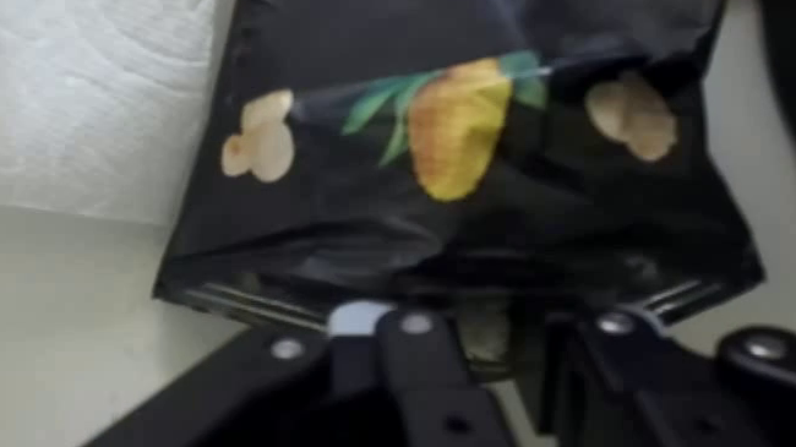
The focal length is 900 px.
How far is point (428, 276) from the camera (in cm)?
13.6
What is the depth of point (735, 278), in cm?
13.4
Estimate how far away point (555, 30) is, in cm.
12.7
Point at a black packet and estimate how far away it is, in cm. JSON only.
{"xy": [456, 150], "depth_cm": 13.0}
